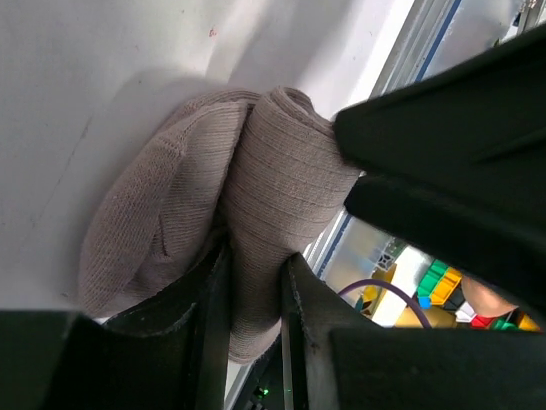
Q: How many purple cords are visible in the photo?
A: One purple cord.
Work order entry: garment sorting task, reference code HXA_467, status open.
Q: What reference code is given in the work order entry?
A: The reference code given is HXA_467.
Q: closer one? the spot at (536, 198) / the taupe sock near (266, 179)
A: the spot at (536, 198)
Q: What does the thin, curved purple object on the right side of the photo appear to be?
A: It appears to be a cable or cord.
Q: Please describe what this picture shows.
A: The picture shows a ribbed taupe fabric item, apparently a sock, held by dark gripper fingers over a white surface, with several brightly coloured objects in the background at the right.
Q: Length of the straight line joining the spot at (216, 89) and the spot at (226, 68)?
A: roughly 7 millimetres
